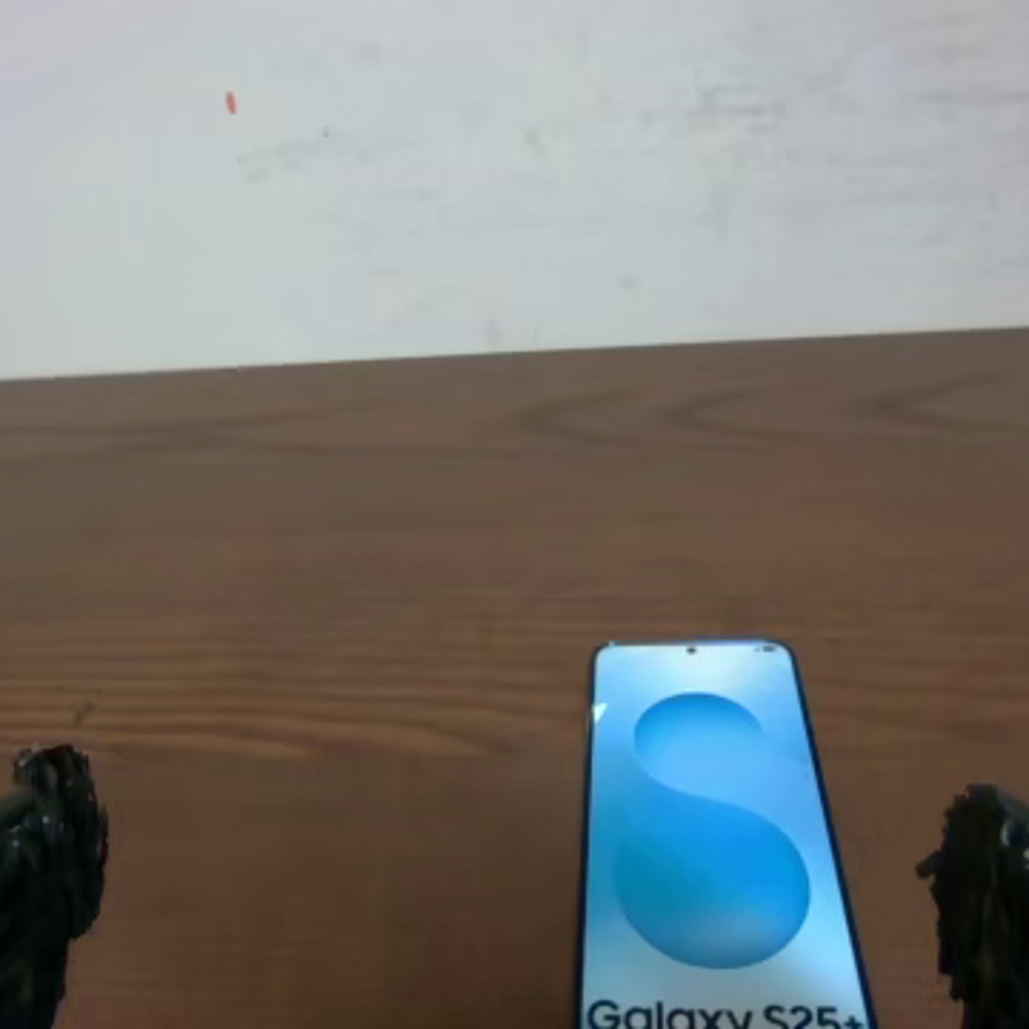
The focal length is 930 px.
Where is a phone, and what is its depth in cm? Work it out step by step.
Location: (718, 924)
Edges: (587, 834), (833, 834)
Apparent size = 833 - 587 = 246 px
Real size ≈ 7.3 cm
Depth = focal length * real size / apparent size = 930 * 7.3 / 246 = 27.6 cm
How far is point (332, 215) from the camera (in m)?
0.568
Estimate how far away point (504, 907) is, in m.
0.272
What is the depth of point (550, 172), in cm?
54.8
